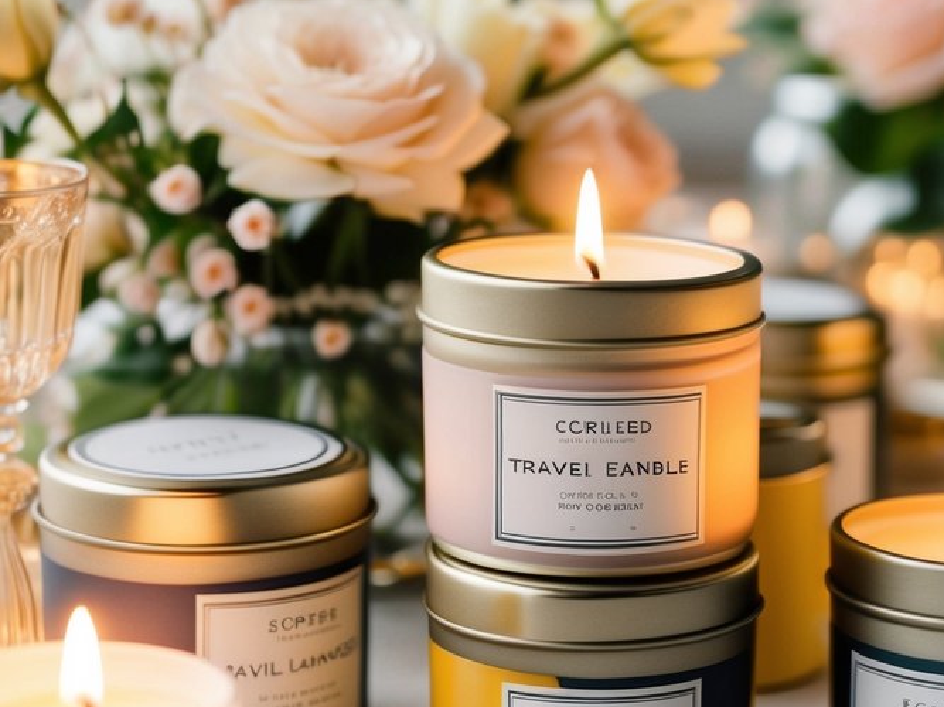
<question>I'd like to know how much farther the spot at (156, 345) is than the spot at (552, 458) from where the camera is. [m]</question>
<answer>0.191</answer>
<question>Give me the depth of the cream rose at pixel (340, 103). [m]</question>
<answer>0.811</answer>
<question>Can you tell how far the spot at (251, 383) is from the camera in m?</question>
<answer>0.880</answer>
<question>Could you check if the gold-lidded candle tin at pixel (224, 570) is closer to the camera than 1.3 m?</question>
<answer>Yes.</answer>
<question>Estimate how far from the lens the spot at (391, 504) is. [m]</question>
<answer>0.923</answer>
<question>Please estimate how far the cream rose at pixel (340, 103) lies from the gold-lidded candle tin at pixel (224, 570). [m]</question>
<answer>0.135</answer>
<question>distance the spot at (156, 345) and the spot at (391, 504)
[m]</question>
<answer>0.087</answer>
